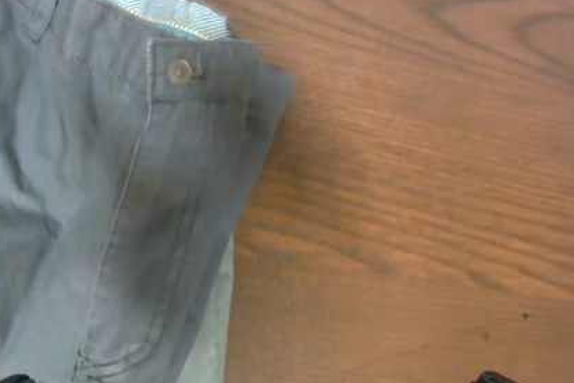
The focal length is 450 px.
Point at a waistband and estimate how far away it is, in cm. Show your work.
Pixel: (129, 48)
Edge pixels: (27, 14), (255, 71)
Span in pixels = √((255 − 27)² + (71 − 14)²) = 235 px
Physical span ≈ 14.8 cm
Depth = focal length × physical span / span in pixels = 450 × 14.8 / 235 = 28.3 cm
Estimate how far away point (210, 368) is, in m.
0.28
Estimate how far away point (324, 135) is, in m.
0.36
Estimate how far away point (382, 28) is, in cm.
39.4
